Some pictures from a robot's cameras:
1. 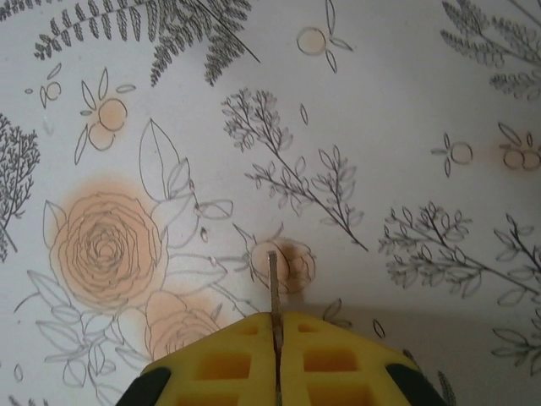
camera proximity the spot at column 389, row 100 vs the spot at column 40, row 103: The spot at column 389, row 100
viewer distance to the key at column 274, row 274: 93 millimeters
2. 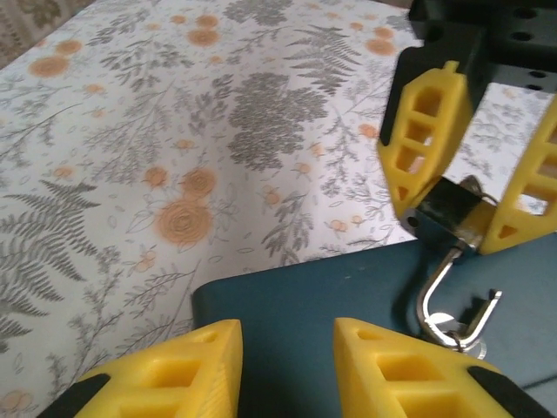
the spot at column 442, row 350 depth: 71 millimeters
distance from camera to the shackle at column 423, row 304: 118 millimeters
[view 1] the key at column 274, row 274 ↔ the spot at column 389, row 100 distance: 58 millimeters
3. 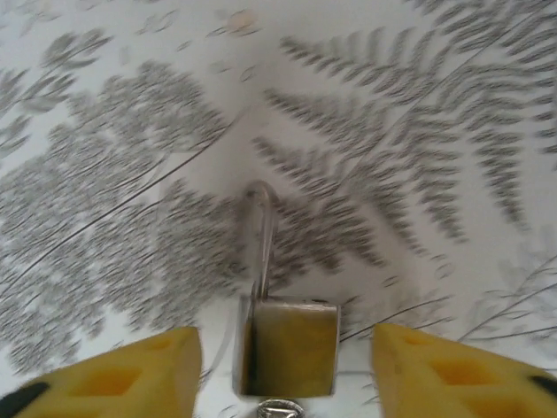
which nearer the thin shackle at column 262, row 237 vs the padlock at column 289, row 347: The padlock
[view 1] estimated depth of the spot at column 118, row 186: 106 millimeters
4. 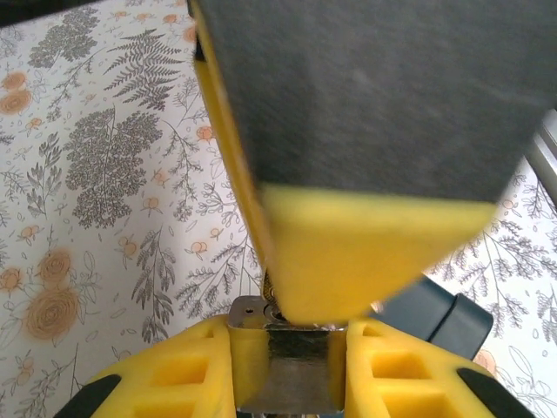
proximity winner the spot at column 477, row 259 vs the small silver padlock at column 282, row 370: The small silver padlock at column 282, row 370
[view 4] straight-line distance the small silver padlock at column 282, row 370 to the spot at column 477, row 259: 246 millimeters
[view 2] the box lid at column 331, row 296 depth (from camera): 123 millimeters
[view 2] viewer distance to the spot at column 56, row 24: 432 millimeters
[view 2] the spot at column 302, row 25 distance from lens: 477 millimeters
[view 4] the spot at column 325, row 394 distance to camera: 81 millimeters
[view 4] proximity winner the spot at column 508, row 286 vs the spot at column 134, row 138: The spot at column 508, row 286
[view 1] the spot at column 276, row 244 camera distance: 96 millimeters
